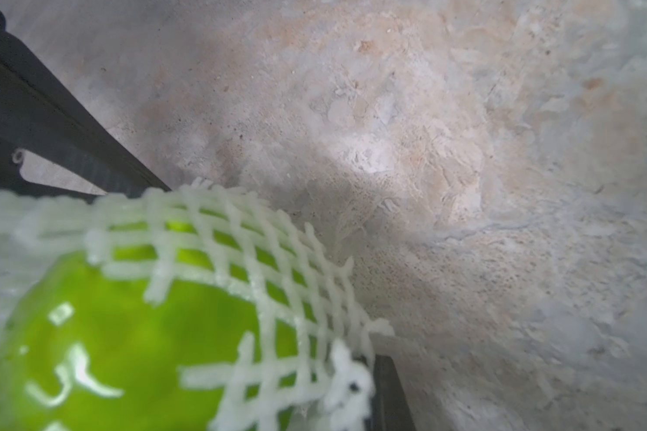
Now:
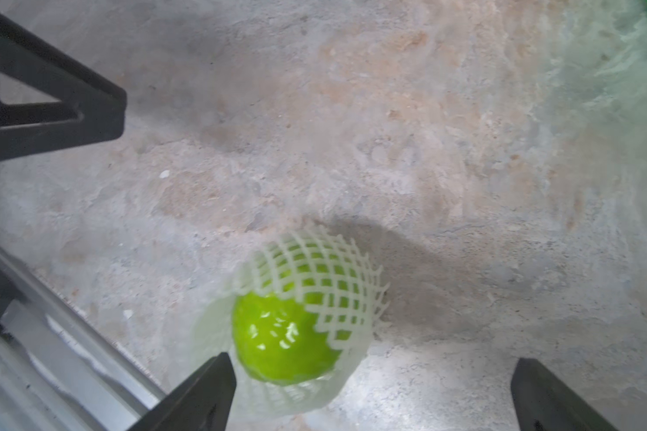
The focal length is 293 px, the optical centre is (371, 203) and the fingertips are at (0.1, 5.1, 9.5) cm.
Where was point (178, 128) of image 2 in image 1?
[116, 111]
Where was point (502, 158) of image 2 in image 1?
[565, 89]
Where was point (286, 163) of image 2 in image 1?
[217, 140]
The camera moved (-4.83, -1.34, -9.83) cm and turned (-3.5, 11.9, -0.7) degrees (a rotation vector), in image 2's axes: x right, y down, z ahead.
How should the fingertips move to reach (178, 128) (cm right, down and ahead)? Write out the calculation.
Same point in image 1: (116, 111)
Lens distortion: small
Without the rotation = (116, 111) rotated by (3.5, -11.9, 0.7) degrees = (-25, 60)
Shift in x = -25 - 178 = -203 px
Pixels from centre = -25 - 371 = -396 px
Depth = (focal length * move right - pixels from centre * move ahead) / shift = (293 * (-4.83) - (-396) * (-9.83)) / (-203) = (-1415.19 - 3892.68) / (-203) = -5307.87 / (-203) = 26.1 cm
Right of the camera ~ -17.2 cm
Down from the camera ~ -6.3 cm
Offset = (right, down, depth) - fingertips = (-17.2, -6.3, 26.1) - (0.1, 5.1, 9.5) = (-17.3, -11.4, 16.6) cm
Would closing now pinch that exact spot? no
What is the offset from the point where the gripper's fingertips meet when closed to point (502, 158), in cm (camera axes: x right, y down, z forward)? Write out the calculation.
Same point in image 1: (565, 89)
Lens distortion: small
Without the rotation = (565, 89) rotated by (3.5, -11.9, 0.7) degrees = (492, 83)
Shift in y = 83 - 158 = -75 px
Pixels from centre = 83 - 203 = -120 px
Depth = (focal length * move down - pixels from centre * move ahead) / shift = (293 * (-1.34) - (-120) * (-9.83)) / (-75) = (-392.62 - 1179.6) / (-75) = -1572.22 / (-75) = 21.0 cm
Right of the camera ~ 9.4 cm
Down from the camera ~ -3.0 cm
Offset = (right, down, depth) - fingertips = (9.4, -3.0, 21.0) - (0.1, 5.1, 9.5) = (9.3, -8.1, 11.5) cm
Would closing now pinch that exact spot? no
